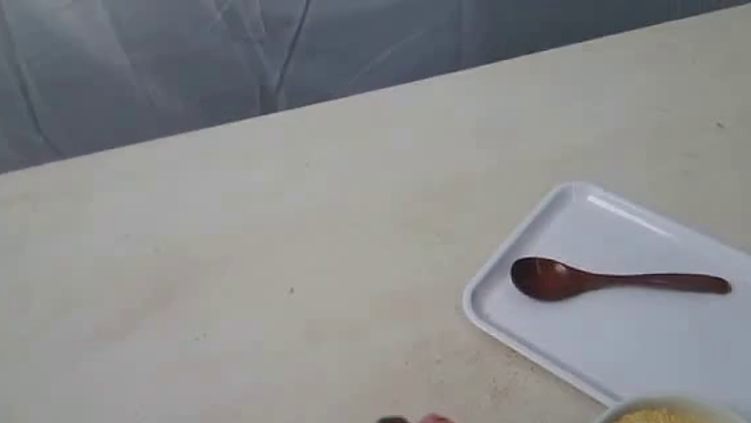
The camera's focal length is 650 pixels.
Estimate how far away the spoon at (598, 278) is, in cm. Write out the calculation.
Real size ≈ 17.1 cm
Edges: (512, 278), (722, 278)
Size in pixels = 722 − 512 = 210 px
Distance from the camera = focal length × real size / size in pixels = 650 × 17.1 / 210 = 52.9 cm
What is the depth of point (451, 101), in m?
0.69
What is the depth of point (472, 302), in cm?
52.7
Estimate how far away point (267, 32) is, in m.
0.77
